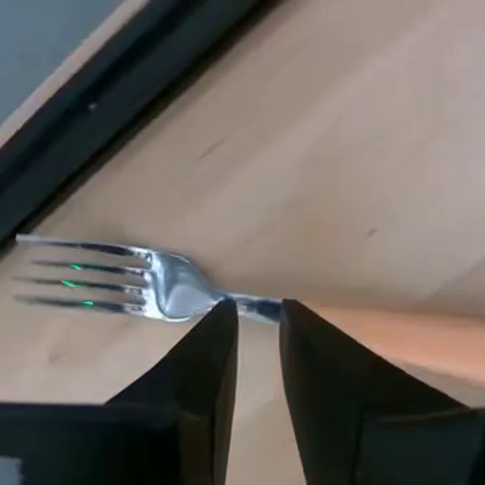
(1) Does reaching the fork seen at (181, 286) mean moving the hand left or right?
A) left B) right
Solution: A
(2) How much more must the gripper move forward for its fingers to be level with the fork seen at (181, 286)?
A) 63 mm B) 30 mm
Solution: B
